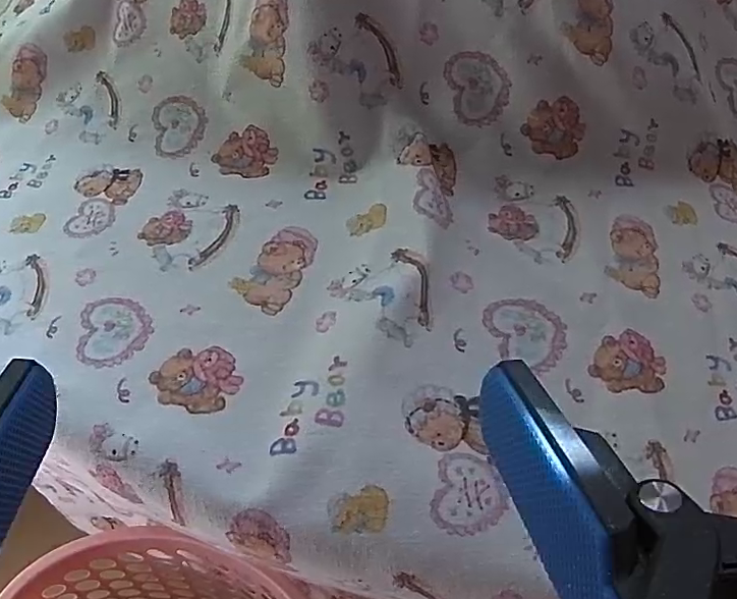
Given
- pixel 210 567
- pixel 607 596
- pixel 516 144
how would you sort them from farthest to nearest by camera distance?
1. pixel 210 567
2. pixel 516 144
3. pixel 607 596

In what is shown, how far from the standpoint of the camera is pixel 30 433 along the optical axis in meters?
0.097

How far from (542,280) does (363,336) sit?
8.4cm

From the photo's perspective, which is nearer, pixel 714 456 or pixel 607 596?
pixel 607 596

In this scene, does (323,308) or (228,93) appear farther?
(228,93)

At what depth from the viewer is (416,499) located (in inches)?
7.60

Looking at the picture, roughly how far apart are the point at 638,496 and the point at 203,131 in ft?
0.953

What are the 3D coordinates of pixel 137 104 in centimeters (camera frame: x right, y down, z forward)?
(-12.8, -10.8, 32.0)

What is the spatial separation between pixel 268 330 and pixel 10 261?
5.26 inches

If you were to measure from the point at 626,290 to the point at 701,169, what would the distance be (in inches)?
4.06

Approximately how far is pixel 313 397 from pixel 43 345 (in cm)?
11.4

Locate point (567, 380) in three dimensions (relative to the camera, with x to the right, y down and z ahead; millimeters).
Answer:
(75, 32, 227)

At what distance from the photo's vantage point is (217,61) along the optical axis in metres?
0.305

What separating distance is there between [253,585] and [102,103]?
13.09 inches

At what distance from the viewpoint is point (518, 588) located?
18.0cm

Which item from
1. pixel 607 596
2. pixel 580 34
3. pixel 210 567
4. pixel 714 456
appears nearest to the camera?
pixel 607 596

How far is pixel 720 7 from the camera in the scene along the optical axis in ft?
0.965

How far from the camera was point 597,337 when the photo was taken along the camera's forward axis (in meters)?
0.239

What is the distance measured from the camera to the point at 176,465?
20.2 centimetres

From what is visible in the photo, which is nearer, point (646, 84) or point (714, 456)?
point (714, 456)

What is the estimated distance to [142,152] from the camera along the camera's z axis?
314 mm

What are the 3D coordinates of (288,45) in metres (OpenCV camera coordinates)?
(-0.037, -0.121, 0.280)

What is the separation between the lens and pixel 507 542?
18.6cm
